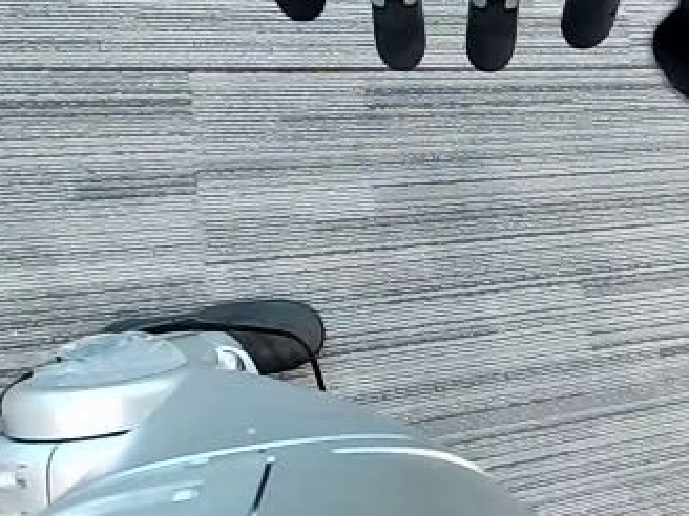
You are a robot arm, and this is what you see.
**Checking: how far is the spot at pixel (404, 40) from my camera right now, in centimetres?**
17.3 cm.

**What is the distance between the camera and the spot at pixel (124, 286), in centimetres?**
58.7 cm.

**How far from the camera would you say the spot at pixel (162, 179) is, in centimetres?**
58.9 cm.

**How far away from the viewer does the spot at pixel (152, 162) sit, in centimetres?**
58.8 cm.

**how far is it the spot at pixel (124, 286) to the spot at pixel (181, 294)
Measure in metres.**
0.044 m.

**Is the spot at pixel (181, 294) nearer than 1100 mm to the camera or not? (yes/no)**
Yes.

